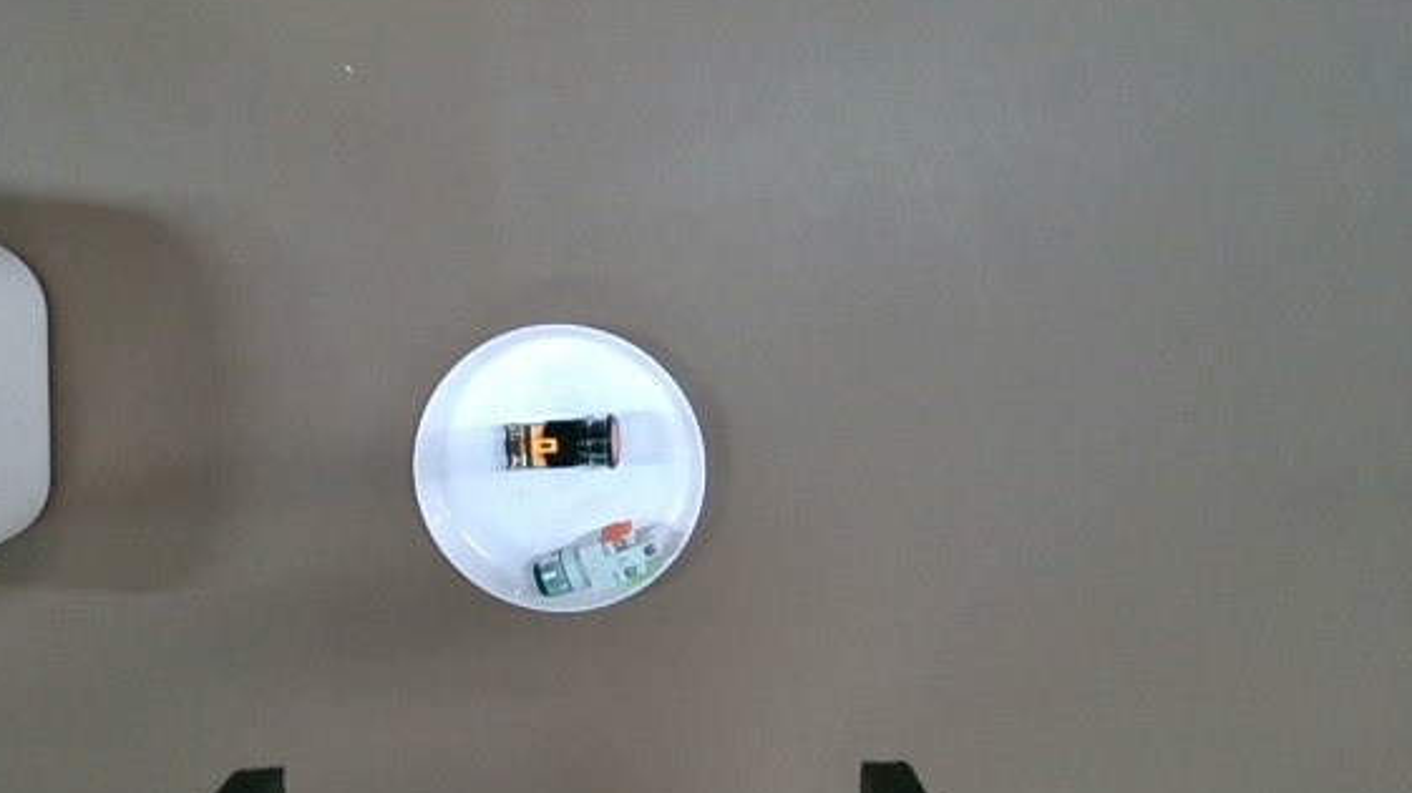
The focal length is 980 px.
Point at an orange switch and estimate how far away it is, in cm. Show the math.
Location: (562, 441)
Edge pixels: (504, 445), (617, 441)
Size in pixels = sqrt((617 - 504)^2 + (445 - 441)^2) = 113 px
Actual size: about 7.1 cm
Depth = focal length * actual size / size in pixels = 980 * 7.1 / 113 = 61.6 cm
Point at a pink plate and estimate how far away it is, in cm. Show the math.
Location: (469, 489)
Edge pixels: (414, 469), (706, 469)
Size in pixels = 706 - 414 = 292 px
Actual size: about 18.6 cm
Depth = focal length * actual size / size in pixels = 980 * 18.6 / 292 = 62.4 cm
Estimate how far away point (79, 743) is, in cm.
67.5
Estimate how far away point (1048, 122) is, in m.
0.590
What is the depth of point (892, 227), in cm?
60.2
